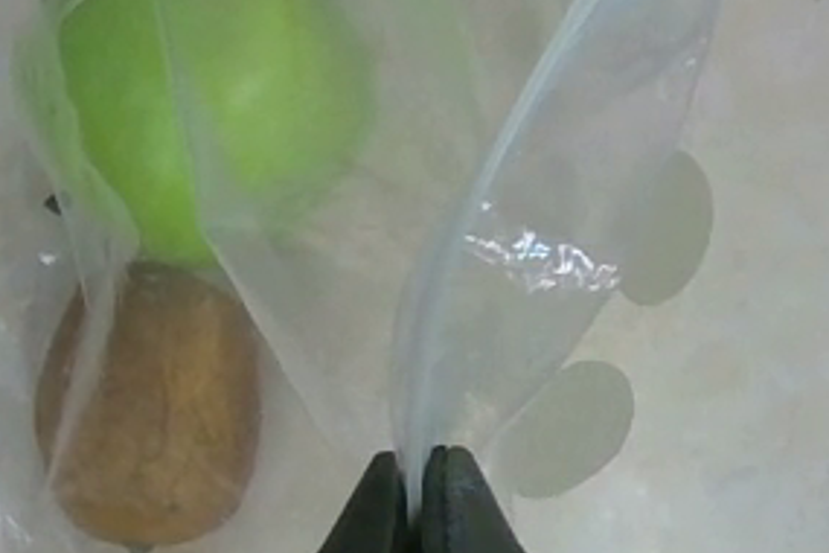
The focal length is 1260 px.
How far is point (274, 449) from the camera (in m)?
0.334
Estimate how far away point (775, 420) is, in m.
0.369
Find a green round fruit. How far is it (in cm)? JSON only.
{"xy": [193, 21], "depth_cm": 27.6}
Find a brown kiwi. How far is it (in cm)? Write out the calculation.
Pixel: (152, 467)
Edge pixels: (148, 263), (148, 545)
Size in pixels = 545 - 263 = 282 px
True size ≈ 6.6 cm
Distance from the camera = focal length × true size / size in pixels = 1260 × 6.6 / 282 = 29.5 cm
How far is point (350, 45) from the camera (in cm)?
29.3
